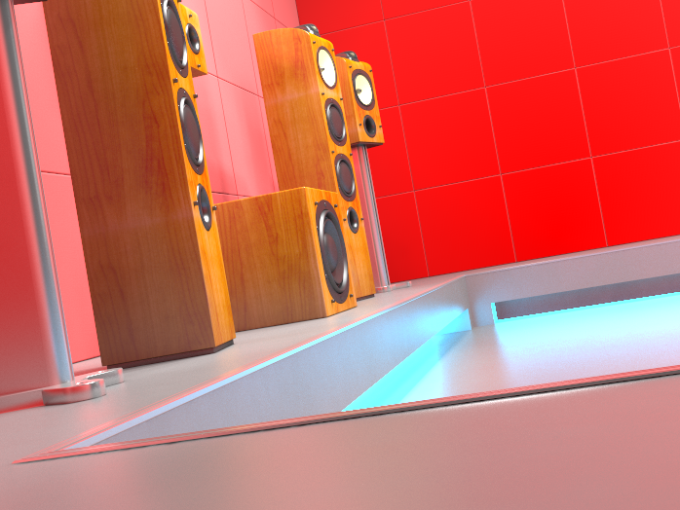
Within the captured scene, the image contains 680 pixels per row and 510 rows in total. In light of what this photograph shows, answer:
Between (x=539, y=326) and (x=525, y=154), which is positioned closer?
(x=539, y=326)

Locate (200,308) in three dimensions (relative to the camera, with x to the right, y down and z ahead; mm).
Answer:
(-274, 104, 1709)

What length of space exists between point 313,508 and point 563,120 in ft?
14.9

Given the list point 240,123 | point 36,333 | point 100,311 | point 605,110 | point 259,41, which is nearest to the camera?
point 36,333

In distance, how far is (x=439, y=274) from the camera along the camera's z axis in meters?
4.90

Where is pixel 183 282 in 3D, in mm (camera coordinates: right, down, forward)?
(-307, 54, 1712)

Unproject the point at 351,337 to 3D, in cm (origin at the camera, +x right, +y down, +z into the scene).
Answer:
(2, 17, 184)

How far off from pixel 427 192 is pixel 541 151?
674mm

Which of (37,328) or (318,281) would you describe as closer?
(37,328)

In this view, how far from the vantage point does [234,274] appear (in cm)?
240

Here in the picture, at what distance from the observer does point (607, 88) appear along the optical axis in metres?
4.65

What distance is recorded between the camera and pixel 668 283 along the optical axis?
13.2 ft

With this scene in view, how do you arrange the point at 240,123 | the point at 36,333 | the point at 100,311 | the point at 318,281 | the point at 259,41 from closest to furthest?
the point at 36,333 < the point at 100,311 < the point at 318,281 < the point at 259,41 < the point at 240,123

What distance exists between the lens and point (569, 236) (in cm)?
472

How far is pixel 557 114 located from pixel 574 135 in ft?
0.49

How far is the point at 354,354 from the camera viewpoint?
6.03 ft

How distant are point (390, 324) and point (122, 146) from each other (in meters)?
0.86

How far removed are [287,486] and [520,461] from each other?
134mm

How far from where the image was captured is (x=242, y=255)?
94.1 inches

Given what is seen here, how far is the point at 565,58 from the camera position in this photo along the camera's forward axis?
4697mm

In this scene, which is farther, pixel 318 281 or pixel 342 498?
pixel 318 281

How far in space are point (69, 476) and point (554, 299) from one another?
3722 millimetres

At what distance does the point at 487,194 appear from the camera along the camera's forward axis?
15.8 feet
